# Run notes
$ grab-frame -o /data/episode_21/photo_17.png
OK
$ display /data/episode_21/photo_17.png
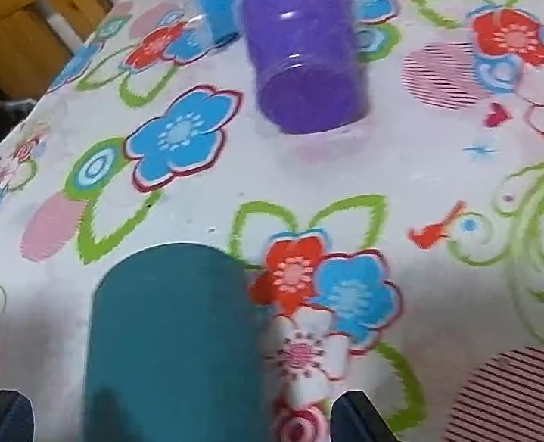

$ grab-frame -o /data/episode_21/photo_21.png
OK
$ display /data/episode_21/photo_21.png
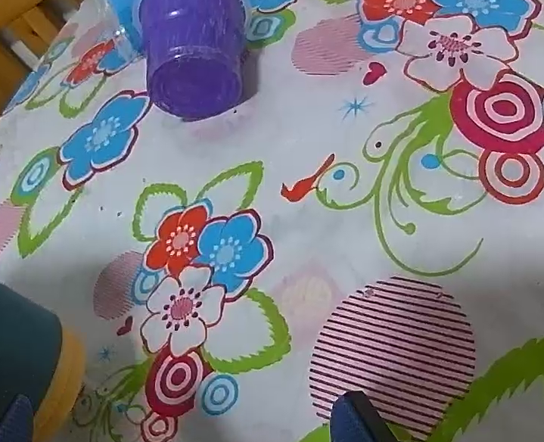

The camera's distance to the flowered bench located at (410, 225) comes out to 180mm.
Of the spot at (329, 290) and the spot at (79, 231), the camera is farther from the spot at (79, 231).
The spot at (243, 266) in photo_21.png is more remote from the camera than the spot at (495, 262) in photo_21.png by 43mm.
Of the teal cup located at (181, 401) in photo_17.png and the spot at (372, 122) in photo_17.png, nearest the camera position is the teal cup located at (181, 401) in photo_17.png.
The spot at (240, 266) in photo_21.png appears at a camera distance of 201mm.
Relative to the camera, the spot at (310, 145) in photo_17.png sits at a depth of 252mm.
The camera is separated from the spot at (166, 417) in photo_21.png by 169mm.
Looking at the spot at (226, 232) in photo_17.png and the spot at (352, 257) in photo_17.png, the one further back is the spot at (226, 232) in photo_17.png.
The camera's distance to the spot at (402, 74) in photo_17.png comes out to 262mm.
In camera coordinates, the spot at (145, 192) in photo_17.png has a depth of 276mm.
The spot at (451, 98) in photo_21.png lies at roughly 210mm from the camera.
